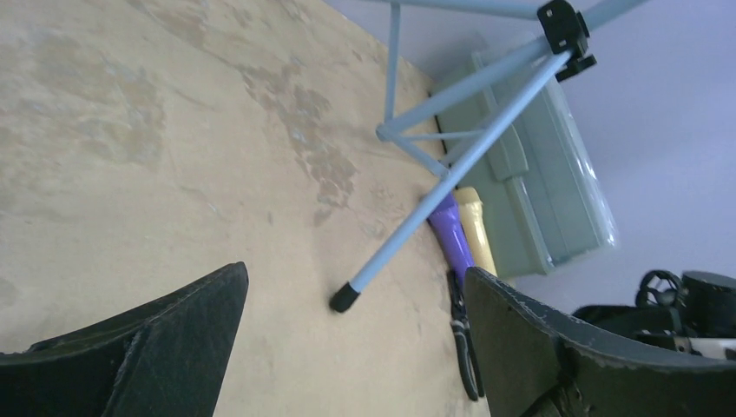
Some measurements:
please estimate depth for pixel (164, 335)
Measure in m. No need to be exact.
0.09 m
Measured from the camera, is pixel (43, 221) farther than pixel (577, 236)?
no
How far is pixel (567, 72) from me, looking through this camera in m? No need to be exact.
0.36 m
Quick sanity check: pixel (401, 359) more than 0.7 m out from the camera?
no
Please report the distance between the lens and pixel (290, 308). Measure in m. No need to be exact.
0.31 m
